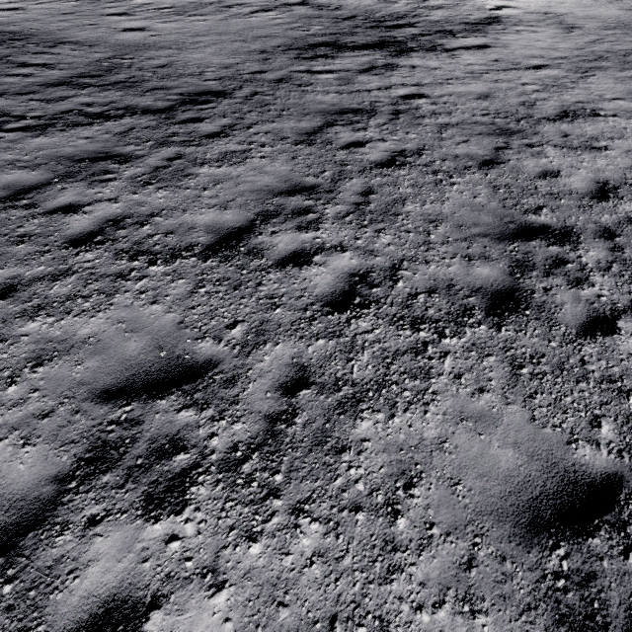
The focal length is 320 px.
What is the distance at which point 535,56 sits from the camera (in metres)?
11.9

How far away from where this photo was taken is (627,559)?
258 centimetres

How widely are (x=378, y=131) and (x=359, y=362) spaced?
6552 mm

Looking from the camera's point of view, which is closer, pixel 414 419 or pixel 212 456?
pixel 212 456

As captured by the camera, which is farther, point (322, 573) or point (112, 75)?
point (112, 75)

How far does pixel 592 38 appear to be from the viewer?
1367 cm

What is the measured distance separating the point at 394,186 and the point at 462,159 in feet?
6.75

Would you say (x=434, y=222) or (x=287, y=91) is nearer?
(x=434, y=222)

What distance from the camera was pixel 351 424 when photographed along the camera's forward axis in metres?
3.21

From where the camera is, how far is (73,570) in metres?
2.46

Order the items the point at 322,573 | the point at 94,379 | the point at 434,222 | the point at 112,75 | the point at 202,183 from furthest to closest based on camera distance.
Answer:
the point at 112,75
the point at 202,183
the point at 434,222
the point at 94,379
the point at 322,573

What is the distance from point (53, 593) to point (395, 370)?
3452 mm

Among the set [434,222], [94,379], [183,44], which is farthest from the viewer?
[183,44]

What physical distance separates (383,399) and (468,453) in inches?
36.7

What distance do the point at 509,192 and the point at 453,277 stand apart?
2957 mm

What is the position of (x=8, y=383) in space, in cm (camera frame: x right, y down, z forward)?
(-329, 72, 338)

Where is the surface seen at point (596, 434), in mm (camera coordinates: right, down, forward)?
(2853, 1198, 3209)

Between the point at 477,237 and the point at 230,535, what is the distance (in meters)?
5.27

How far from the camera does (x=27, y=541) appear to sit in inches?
101

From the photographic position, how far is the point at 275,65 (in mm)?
10773

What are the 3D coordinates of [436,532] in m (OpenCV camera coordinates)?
(1.02, 1.83, 2.66)

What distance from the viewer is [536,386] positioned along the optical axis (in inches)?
139

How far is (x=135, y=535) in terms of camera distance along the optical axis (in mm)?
2598
